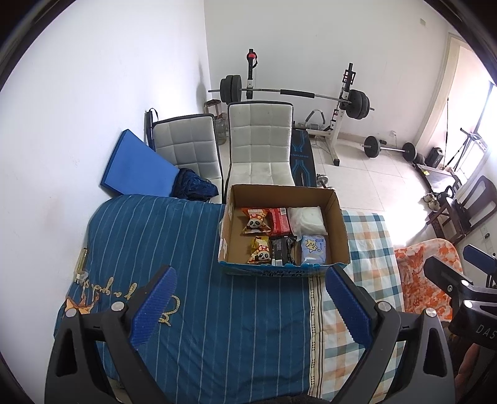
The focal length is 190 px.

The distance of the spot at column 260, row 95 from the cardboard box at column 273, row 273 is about 200.3 centimeters.
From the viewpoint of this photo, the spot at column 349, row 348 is 38.7 centimeters away.
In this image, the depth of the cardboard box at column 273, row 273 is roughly 49.6 centimeters.
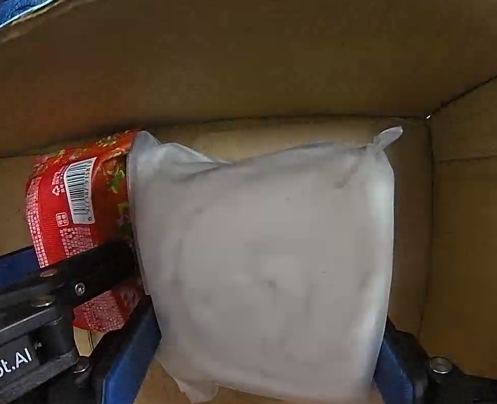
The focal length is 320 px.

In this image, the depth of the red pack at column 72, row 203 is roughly 12.4 centimeters.
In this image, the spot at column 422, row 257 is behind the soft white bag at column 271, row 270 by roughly 4.1 centimeters.
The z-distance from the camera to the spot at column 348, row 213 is 8.4 centimeters.
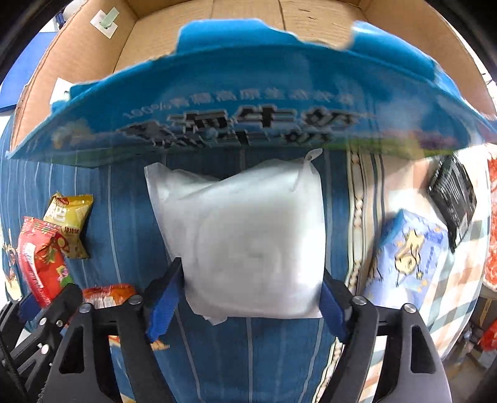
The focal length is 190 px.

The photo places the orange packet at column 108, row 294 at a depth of 12.6 centimeters.
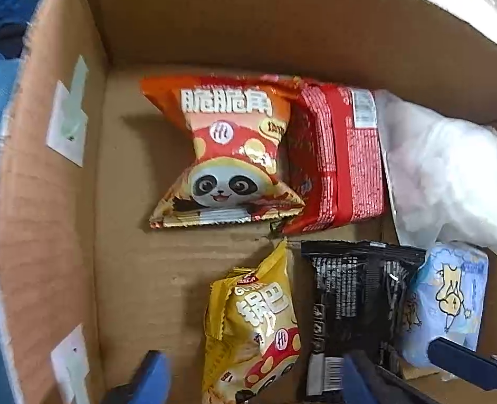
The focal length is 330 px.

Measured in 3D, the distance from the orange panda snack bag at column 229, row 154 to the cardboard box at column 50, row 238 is 9.0 centimeters.
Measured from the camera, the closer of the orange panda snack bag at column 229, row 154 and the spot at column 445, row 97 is the orange panda snack bag at column 229, row 154.
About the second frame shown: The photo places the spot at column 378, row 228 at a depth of 8.2 centimeters.
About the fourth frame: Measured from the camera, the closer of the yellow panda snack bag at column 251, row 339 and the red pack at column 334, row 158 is the yellow panda snack bag.
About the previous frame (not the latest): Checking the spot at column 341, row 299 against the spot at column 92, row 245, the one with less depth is the spot at column 341, row 299.
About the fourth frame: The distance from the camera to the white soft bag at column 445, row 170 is 18.4 centimeters.
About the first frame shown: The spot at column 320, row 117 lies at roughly 199.9 centimeters from the camera.
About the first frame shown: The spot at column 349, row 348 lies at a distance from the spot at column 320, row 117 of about 230.6 centimeters.
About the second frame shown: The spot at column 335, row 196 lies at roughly 8.5 centimeters from the camera.
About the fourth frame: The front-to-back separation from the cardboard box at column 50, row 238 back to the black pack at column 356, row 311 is 6.7 centimeters.
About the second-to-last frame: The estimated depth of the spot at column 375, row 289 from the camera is 11.5 centimeters.
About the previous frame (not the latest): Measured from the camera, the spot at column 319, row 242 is 8.9 centimeters away.
